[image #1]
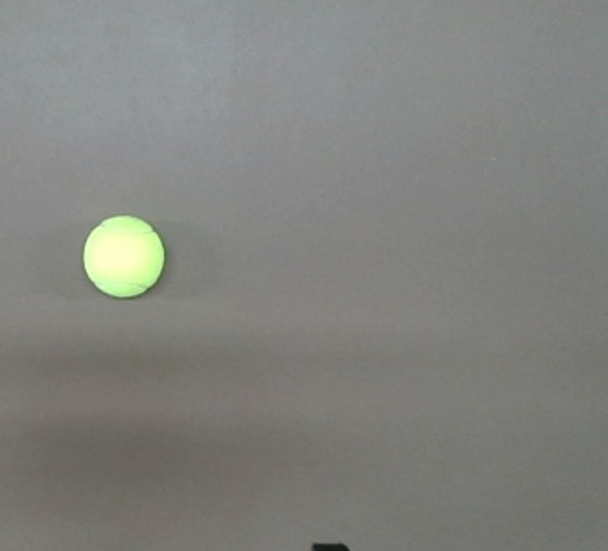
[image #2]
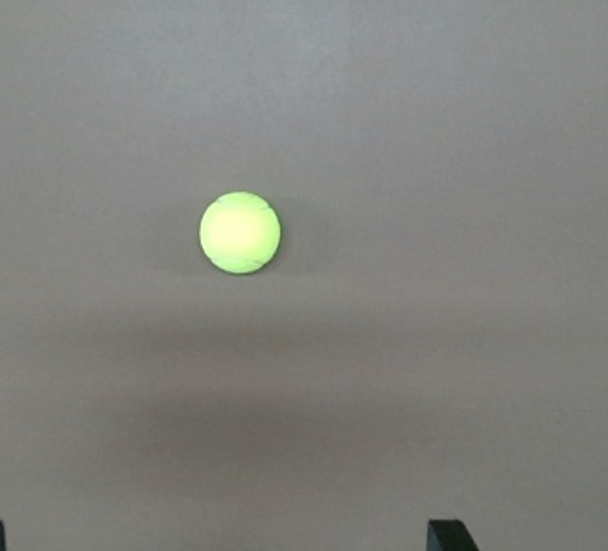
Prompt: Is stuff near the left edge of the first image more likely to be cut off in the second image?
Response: no

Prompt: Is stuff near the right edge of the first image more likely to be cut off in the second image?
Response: yes

